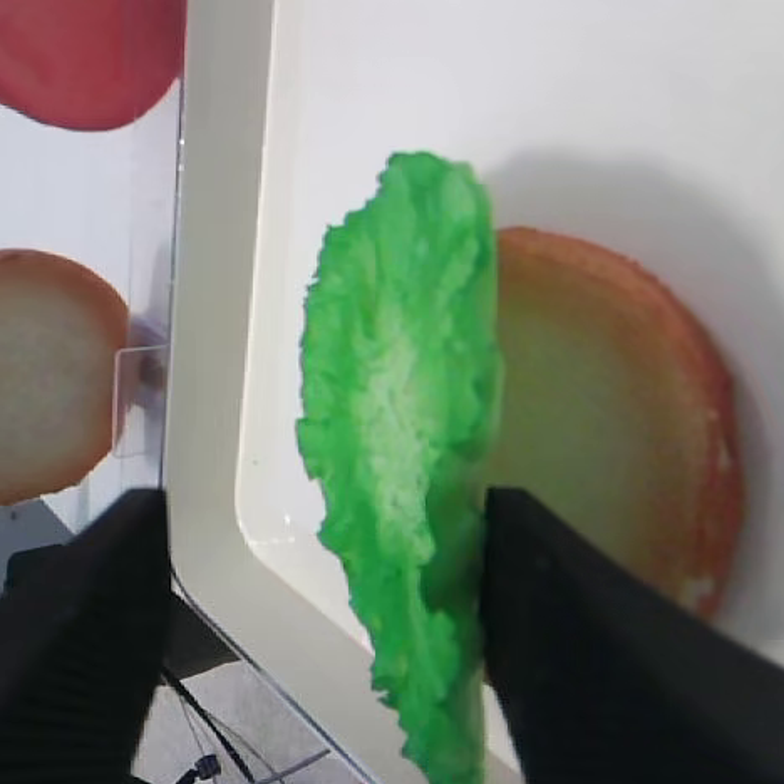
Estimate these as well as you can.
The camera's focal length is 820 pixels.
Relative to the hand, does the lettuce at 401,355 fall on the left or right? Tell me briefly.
For alignment with the lettuce at 401,355, the direction of travel is right.

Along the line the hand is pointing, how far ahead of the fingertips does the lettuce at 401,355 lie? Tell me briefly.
Along the tool axis, the lettuce at 401,355 sits beyond the tool tip by 0.6in.

